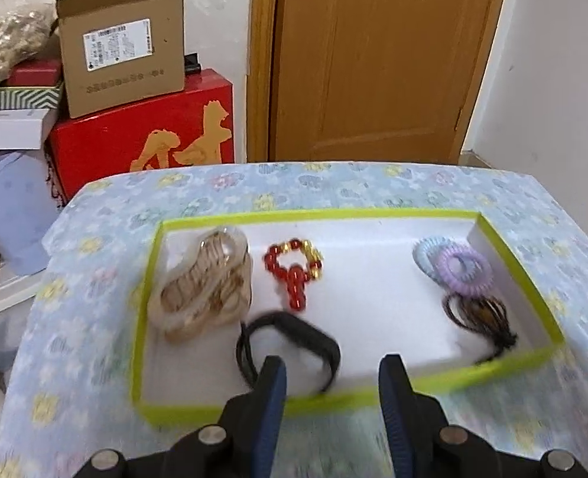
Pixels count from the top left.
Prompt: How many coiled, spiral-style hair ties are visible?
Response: Two coiled hair ties

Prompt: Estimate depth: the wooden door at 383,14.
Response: 83.9 cm.

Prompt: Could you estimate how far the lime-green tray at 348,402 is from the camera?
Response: 17.4 cm.

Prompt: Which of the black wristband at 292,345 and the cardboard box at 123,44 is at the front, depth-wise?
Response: The black wristband.

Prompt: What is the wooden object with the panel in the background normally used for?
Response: It is a door, which is normally used to close off or give access to a room or space.

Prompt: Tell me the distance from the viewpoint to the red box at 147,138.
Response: 66.4 cm.

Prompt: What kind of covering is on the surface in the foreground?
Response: The surface has a pale blue covering with a floral pattern.

